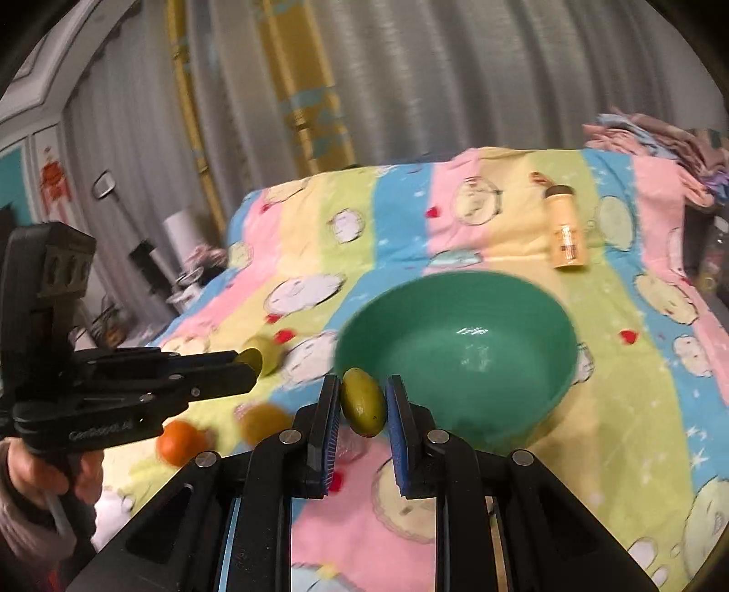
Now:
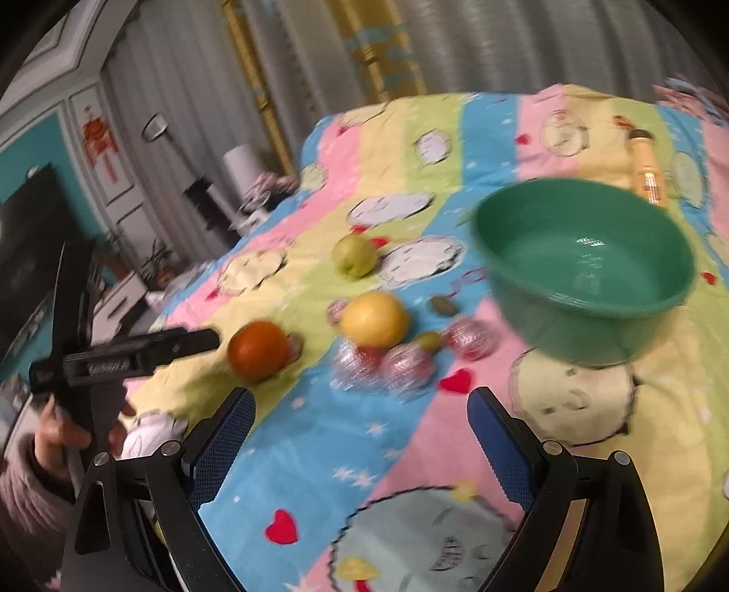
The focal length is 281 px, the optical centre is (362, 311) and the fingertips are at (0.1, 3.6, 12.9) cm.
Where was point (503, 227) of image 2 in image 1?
[387, 327]
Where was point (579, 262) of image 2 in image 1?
[465, 353]
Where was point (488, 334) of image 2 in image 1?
[354, 443]
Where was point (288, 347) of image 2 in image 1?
[205, 440]
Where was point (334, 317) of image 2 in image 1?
[238, 419]
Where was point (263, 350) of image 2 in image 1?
[182, 448]
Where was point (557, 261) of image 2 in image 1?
[442, 354]
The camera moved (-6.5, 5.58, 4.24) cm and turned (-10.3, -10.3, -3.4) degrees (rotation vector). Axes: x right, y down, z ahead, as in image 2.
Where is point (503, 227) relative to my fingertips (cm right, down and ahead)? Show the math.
Same point in image 1: (387, 327)
Lens distortion: too large to triangulate
Depth by eye: about 25.1 cm
Right of the camera: about 14.3 cm
Down from the camera: about -8.5 cm
Offset = (right, down, depth) - fingertips = (14.3, -8.5, 25.1) - (0.1, 3.6, 12.9) = (14.2, -12.1, 12.2) cm
Between the fingers? no
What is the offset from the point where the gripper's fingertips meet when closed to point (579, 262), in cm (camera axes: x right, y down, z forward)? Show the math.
Same point in image 1: (465, 353)
Lens distortion: too large to triangulate
Depth by eye: about 22.8 cm
Right of the camera: about 22.9 cm
Down from the camera: about -5.1 cm
Offset = (right, down, depth) - fingertips = (22.9, -5.1, 22.8) - (0.1, 3.6, 12.9) = (22.8, -8.7, 9.9) cm
Between the fingers? no
